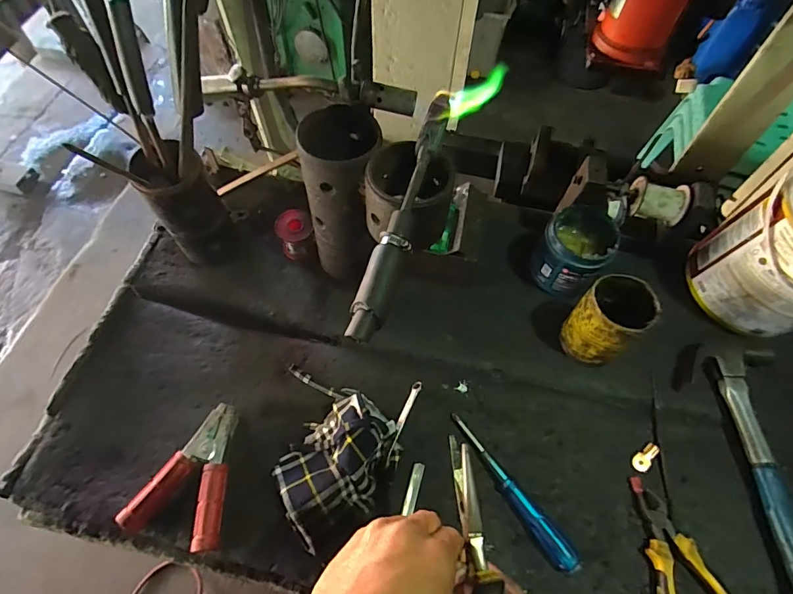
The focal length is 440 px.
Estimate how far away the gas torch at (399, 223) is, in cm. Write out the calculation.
Opposite edges: (450, 93), (352, 340)
Real size ≈ 24.4 cm
Size in pixels = √((450 − 352)² + (340 − 93)²) = 266 px
Depth = focal length × real size ÷ size in pixels = 440 × 24.4 ÷ 266 = 40.4 cm
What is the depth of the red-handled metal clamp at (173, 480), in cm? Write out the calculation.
Opposite edges: (236, 409), (124, 531)
Real size ≈ 19.2 cm
Size in pixels = √((236 − 124)² + (531 − 409)²) = 166 px
Depth = focal length × real size ÷ size in pixels = 440 × 19.2 ÷ 166 = 50.9 cm
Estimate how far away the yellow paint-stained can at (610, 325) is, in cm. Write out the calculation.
Opposite edges: (565, 353), (647, 283)
Real size ≈ 13.6 cm
Size in pixels = √((647 − 565)² + (353 − 283)²) = 108 px
Depth = focal length × real size ÷ size in pixels = 440 × 13.6 ÷ 108 = 55.4 cm
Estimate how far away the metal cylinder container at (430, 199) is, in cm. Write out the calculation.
Opposite edges: (413, 141), (413, 249)
Real size ≈ 11.3 cm
Size in pixels = 249 − 141 = 108 px
Depth = focal length × real size ÷ size in pixels = 440 × 11.3 ÷ 108 = 46.0 cm
